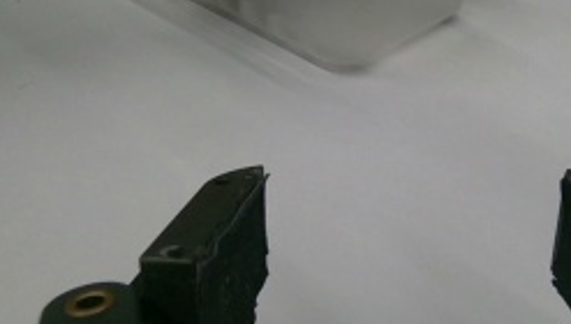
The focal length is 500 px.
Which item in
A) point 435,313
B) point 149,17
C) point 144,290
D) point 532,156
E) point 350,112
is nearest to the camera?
point 144,290

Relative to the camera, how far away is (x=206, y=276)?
0.236 ft

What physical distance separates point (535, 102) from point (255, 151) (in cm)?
15.3

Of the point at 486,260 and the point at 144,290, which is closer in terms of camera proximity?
the point at 144,290

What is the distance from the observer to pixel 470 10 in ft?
1.126

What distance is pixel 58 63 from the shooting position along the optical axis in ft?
0.964

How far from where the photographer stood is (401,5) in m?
0.268

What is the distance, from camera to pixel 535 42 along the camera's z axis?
307 millimetres

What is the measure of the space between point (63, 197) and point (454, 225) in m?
0.157

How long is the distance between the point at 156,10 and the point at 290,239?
21.2 centimetres

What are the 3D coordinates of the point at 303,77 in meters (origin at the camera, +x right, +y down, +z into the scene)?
(0.011, -0.046, 0.276)

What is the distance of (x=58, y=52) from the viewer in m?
0.302

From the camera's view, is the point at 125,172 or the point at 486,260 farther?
the point at 125,172

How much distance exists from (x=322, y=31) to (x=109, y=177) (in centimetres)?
12.5

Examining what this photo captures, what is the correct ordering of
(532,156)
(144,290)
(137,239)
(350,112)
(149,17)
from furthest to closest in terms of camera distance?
(149,17)
(350,112)
(532,156)
(137,239)
(144,290)

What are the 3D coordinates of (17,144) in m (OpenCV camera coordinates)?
(-0.117, -0.008, 0.243)

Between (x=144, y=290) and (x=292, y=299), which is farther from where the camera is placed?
(x=292, y=299)

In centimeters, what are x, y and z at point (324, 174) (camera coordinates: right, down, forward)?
(1.8, 0.6, 21.9)

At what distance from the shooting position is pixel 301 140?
23.7cm

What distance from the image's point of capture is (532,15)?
338mm

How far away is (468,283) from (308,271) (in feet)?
0.190

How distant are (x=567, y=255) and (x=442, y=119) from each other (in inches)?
6.65

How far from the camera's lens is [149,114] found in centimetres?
25.6
